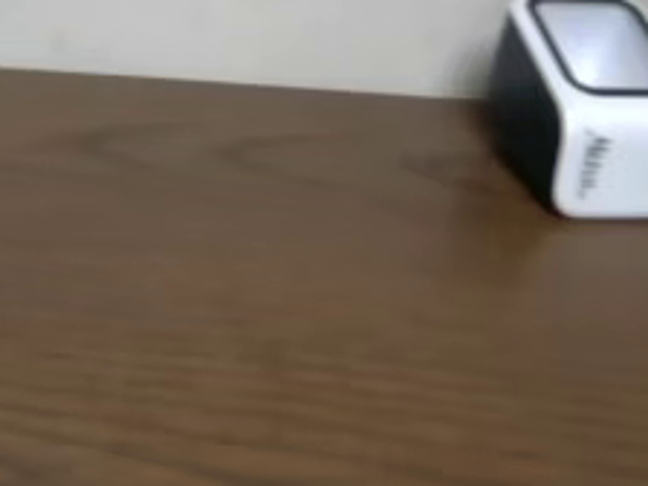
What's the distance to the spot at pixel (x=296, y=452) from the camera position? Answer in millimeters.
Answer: About 337 mm
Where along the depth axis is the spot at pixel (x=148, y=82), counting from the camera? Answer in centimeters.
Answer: About 58.1 cm
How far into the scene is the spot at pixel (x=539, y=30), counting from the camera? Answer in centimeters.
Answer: About 51.7 cm
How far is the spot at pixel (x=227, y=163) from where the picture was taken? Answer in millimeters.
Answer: About 510 mm
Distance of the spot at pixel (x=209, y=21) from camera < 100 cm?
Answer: Yes
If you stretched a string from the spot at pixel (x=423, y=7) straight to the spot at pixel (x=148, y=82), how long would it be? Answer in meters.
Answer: About 0.174 m
